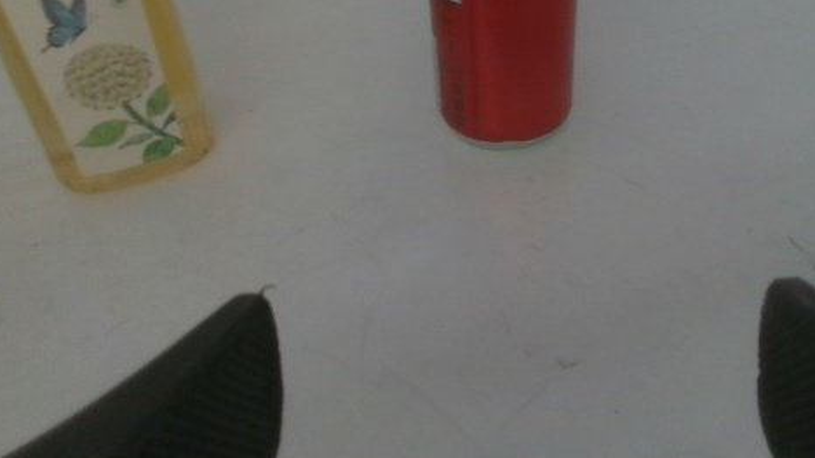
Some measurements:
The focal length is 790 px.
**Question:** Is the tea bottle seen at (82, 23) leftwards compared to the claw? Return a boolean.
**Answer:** True

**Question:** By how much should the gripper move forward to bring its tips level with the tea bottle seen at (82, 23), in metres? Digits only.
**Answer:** 0.159

